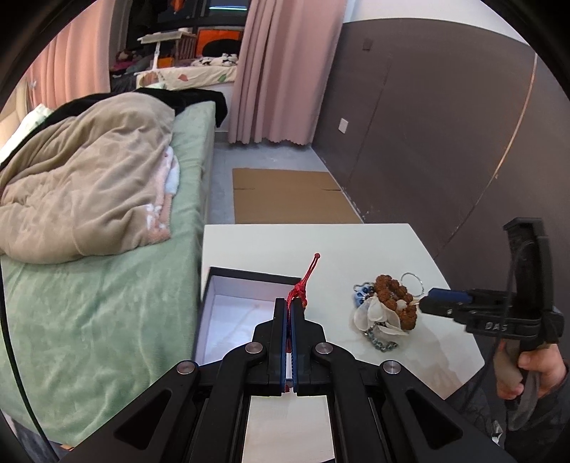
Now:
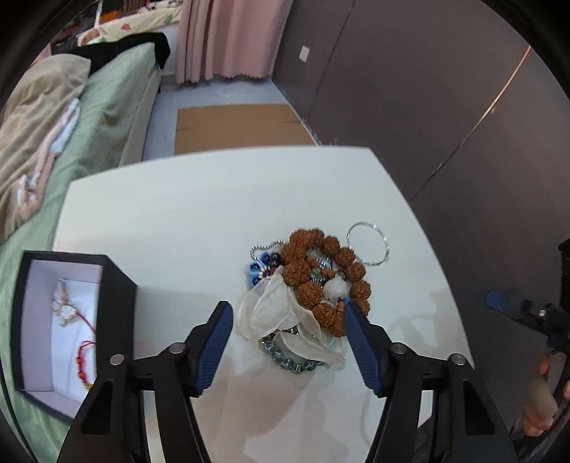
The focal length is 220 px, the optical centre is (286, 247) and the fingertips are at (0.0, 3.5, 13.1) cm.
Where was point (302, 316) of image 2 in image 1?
[389, 316]
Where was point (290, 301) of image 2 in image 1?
[383, 308]
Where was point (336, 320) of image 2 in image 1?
[404, 318]
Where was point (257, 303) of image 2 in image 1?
[368, 309]
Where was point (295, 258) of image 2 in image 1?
[382, 288]
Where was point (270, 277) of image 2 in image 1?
[372, 297]
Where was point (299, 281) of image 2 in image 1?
[386, 298]
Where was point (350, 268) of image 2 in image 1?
[405, 296]
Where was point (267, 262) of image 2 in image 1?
[366, 291]
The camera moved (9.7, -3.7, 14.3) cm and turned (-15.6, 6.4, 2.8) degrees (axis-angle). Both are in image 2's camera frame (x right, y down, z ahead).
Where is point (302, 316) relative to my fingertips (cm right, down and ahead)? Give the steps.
Match in image 1: (389, 316)
Lens distortion: too large to triangulate
Depth ≈ 14.0 cm
Right of the camera ≈ 1.0 cm
Down from the camera ≈ 4.6 cm
Offset = (right, down, depth) - fingertips = (1.0, 4.6, 14.0) - (0.0, 3.5, 13.1) = (1.0, 1.1, 0.9) cm
Between the fingers? maybe
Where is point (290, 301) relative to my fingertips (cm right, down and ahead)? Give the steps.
Match in image 1: (383, 308)
Lens distortion: too large to triangulate
Depth ≈ 14.5 cm
Right of the camera = (x - centre x) × depth / focal length = (290 - 286) × 14.5 / 220 = 0.3 cm
Down from the camera = (y - centre y) × depth / focal length = (301 - 247) × 14.5 / 220 = 3.6 cm
Offset = (right, down, depth) - fingertips = (0.3, 3.6, 14.5) - (0.0, 3.5, 13.1) = (0.3, 0.1, 1.4) cm
Between the fingers? maybe
